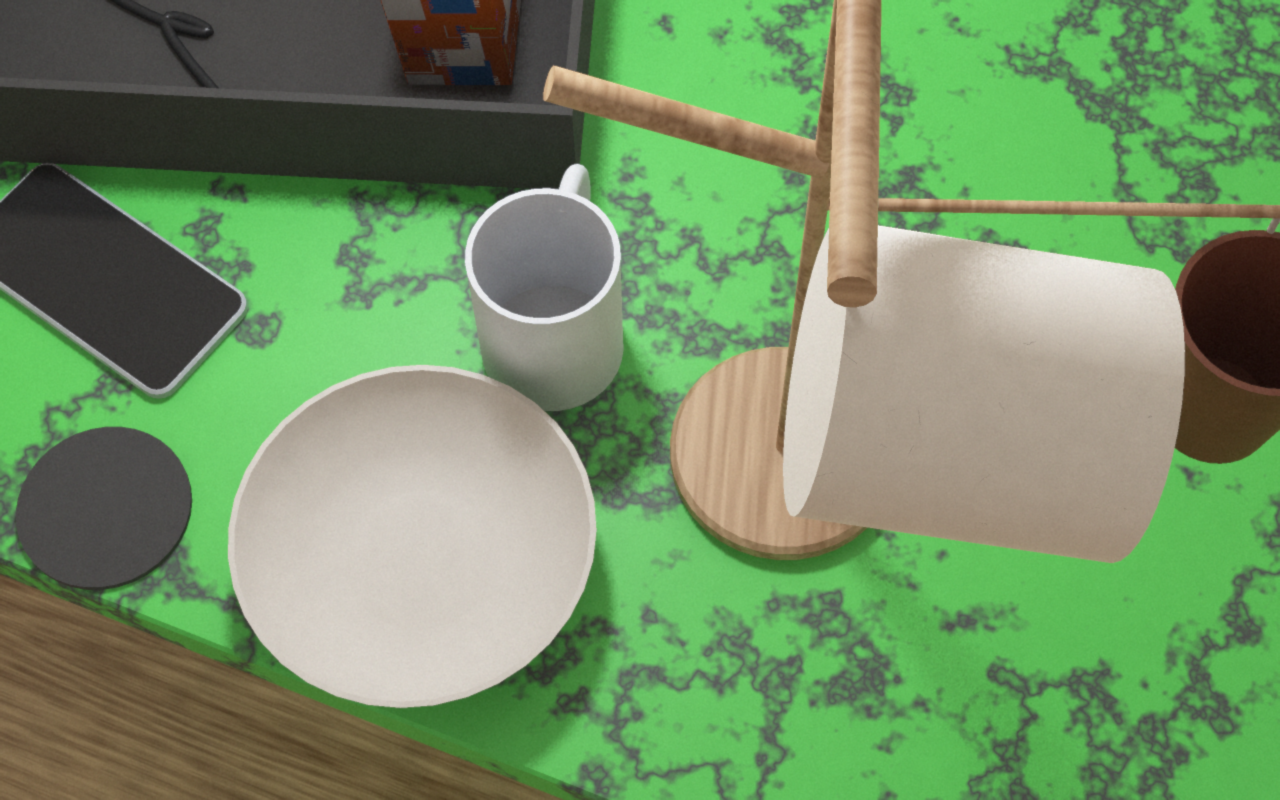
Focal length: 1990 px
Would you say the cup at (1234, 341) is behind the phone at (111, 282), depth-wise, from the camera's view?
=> No
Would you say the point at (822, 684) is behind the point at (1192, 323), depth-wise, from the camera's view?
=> Yes
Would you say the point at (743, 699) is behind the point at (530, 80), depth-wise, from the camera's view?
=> No
